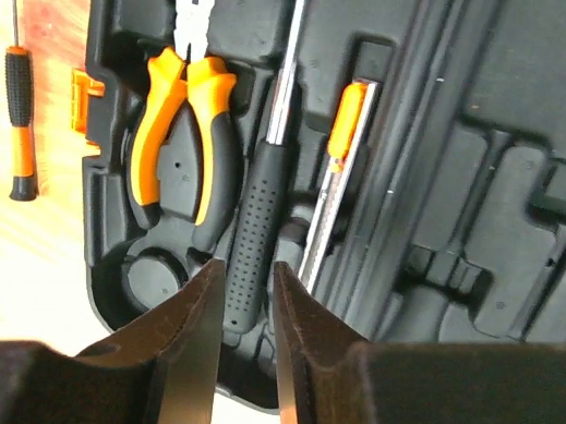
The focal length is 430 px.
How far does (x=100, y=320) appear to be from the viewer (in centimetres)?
24.2

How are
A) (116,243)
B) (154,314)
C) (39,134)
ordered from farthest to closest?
(39,134) → (116,243) → (154,314)

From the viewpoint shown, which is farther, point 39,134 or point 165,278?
point 39,134

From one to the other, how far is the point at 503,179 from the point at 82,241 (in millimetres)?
245

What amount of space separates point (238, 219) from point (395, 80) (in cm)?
9.6

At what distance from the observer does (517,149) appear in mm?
154

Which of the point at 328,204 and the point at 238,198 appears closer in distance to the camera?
the point at 328,204

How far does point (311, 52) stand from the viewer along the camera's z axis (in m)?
0.166

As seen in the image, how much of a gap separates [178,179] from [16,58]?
0.416 feet

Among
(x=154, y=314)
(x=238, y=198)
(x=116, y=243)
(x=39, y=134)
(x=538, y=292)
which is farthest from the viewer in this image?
(x=39, y=134)

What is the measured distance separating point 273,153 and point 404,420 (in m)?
0.163

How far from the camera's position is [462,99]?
0.514ft

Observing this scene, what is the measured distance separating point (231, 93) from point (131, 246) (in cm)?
11.1

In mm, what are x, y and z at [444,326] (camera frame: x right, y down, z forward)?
(72, 51, 192)

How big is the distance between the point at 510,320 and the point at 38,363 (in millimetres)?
178

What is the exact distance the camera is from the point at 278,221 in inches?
7.99

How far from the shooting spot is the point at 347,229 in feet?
0.583

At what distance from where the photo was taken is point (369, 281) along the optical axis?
0.180 meters

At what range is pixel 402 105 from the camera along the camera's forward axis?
0.508 feet

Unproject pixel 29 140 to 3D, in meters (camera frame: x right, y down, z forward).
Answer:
(-0.159, -0.045, 0.258)

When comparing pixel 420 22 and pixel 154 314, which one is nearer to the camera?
pixel 154 314

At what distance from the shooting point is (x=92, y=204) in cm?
21.9

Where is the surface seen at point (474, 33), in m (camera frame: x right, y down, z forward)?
(0.064, -0.059, 0.143)
